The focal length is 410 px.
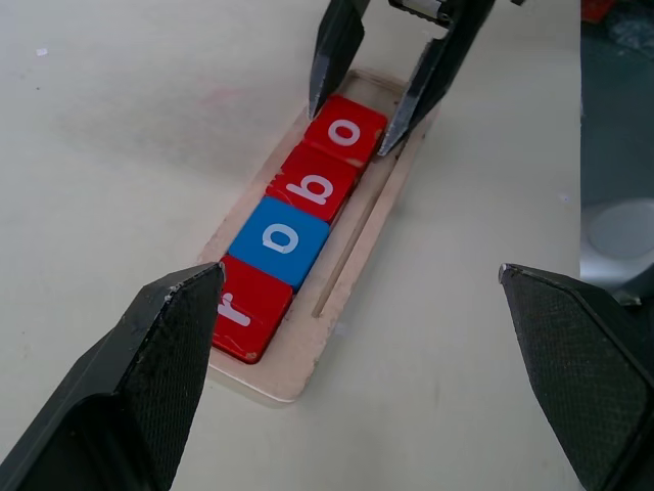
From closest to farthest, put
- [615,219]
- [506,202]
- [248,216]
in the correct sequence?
[248,216], [506,202], [615,219]

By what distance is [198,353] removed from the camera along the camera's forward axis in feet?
0.274

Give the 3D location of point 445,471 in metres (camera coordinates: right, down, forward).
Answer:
(0.041, 0.077, 0.136)

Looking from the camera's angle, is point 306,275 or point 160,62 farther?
point 160,62

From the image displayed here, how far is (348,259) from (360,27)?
10.9 cm

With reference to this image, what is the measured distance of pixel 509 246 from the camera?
18.0cm

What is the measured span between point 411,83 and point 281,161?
64 mm

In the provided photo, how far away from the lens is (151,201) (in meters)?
0.169

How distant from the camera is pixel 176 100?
0.637ft

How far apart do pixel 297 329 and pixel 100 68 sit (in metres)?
0.162

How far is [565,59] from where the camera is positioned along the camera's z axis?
0.806ft

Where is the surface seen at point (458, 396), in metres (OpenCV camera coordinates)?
(0.049, 0.055, 0.148)

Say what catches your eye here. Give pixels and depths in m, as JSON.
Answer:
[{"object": "wooden tray", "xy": [346, 256], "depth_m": 0.165}]

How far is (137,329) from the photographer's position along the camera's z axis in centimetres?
6.6

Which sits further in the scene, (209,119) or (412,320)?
(209,119)

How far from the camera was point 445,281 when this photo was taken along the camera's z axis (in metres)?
0.169

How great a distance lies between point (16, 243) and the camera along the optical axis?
152 millimetres
